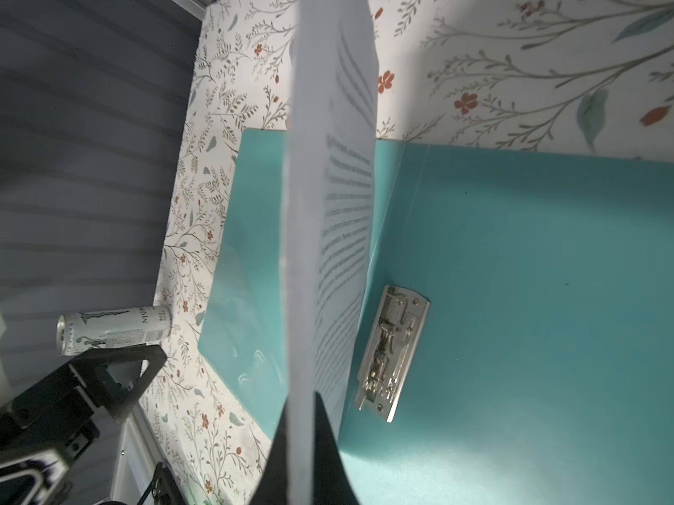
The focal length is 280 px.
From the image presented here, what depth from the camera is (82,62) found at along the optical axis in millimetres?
386

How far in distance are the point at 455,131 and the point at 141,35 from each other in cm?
53.3

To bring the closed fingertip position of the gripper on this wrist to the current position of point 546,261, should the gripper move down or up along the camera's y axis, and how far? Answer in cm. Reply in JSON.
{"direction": "up", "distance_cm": 4.3}

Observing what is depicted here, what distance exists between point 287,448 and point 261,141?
13.39 inches

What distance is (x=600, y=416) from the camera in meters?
0.17

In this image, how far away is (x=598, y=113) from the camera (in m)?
0.17

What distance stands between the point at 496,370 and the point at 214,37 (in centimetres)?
54.6

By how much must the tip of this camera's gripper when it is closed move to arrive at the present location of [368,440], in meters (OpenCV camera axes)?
(0.036, 0.098, 0.150)

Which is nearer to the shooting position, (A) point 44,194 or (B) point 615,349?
(B) point 615,349

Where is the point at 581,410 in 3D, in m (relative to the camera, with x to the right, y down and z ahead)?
(0.131, 0.080, 0.173)

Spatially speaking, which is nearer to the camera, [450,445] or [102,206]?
[450,445]

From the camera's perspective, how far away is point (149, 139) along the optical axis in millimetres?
483

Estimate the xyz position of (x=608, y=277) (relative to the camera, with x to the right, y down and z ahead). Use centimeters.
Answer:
(14.3, 1.2, 16.9)

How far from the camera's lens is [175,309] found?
18.27 inches

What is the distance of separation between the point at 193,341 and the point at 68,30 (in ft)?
1.54

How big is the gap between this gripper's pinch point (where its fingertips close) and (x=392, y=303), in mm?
153

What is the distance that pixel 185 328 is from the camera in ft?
1.45

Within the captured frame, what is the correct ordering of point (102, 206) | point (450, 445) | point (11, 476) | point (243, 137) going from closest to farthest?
1. point (11, 476)
2. point (450, 445)
3. point (243, 137)
4. point (102, 206)

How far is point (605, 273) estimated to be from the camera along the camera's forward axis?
170mm

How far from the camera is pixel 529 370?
18.6cm

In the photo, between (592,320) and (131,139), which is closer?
(592,320)

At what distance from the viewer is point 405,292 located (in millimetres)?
231

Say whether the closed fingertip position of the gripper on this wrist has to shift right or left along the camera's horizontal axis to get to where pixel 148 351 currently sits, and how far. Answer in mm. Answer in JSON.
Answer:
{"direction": "left", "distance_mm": 145}

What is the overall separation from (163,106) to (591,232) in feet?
1.99

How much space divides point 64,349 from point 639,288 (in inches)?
22.48

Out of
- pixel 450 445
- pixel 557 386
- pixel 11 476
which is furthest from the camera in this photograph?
pixel 450 445

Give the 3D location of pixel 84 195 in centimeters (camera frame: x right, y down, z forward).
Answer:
(-42.4, -9.0, 43.0)
